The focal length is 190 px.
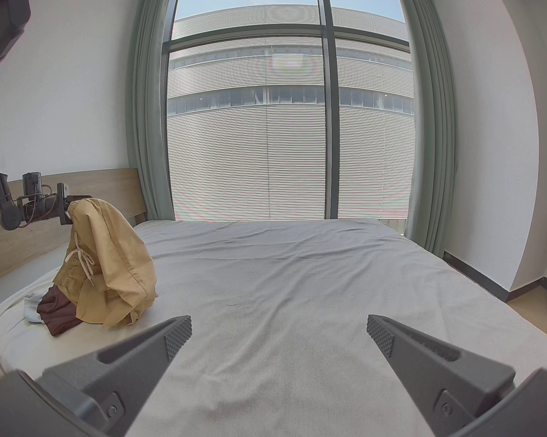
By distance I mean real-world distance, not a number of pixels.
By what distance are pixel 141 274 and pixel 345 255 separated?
785 millimetres

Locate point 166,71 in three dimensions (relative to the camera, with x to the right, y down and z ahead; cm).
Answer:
(-98.7, -135.6, 133.7)

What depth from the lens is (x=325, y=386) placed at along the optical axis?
272mm

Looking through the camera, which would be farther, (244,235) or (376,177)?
(376,177)

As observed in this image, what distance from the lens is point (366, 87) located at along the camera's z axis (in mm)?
1282

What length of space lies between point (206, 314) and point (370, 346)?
0.438m

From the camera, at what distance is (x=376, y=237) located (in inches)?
40.76

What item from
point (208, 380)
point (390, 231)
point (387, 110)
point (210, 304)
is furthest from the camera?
point (387, 110)

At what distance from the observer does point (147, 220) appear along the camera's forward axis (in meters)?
1.515

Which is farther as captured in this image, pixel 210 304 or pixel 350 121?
pixel 350 121

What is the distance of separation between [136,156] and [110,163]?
0.759 ft

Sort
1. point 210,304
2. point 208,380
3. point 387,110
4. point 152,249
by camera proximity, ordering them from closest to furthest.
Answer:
point 208,380
point 210,304
point 152,249
point 387,110

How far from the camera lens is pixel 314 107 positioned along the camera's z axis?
1.432m

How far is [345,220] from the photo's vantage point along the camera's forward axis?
4.684ft

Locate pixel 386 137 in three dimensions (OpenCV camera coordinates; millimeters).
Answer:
(931, -674, 1357)

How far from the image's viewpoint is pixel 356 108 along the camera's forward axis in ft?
4.343

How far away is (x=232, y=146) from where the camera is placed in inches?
59.46

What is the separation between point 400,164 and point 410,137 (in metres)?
0.267

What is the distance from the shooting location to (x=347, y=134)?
1370 mm

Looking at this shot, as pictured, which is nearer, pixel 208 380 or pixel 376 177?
pixel 208 380

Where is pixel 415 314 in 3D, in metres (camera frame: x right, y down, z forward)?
(0.395, 0.267, 0.412)

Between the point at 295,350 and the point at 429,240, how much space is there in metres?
1.685

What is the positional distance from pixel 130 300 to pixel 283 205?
135.5 centimetres
